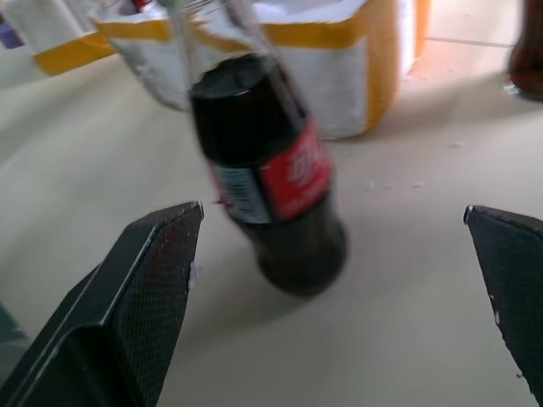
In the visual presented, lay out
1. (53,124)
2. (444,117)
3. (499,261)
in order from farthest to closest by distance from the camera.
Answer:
1. (53,124)
2. (444,117)
3. (499,261)

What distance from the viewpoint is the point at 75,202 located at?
12.63 inches

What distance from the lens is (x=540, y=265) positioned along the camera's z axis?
0.229 ft

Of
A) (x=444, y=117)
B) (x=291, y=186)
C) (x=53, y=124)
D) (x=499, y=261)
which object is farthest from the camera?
(x=53, y=124)

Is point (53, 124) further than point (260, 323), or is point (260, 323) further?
point (53, 124)

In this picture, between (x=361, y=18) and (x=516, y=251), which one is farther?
(x=361, y=18)

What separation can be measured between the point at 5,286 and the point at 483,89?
376 mm

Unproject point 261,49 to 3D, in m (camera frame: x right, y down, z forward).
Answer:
(-0.003, -0.056, 0.136)

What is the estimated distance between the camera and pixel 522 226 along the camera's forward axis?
7.7 cm

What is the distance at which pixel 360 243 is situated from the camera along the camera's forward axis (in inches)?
8.51

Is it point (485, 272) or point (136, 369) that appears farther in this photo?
point (485, 272)

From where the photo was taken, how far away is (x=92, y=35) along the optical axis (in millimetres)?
482

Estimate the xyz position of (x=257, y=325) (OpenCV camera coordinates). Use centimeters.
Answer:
(-0.8, 6.6, 20.4)

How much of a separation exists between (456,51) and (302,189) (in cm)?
21.9

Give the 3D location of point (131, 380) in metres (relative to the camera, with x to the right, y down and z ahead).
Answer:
(-0.023, 0.029, 0.063)

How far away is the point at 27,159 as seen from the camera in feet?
1.271

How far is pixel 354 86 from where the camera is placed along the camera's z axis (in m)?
0.228

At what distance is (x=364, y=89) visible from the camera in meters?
0.232

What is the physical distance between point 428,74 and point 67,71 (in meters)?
0.457

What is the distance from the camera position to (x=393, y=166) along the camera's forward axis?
0.793 feet

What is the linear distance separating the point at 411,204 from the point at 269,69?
0.129 metres

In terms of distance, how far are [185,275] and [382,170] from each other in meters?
0.183

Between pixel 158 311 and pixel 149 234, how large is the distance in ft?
0.048
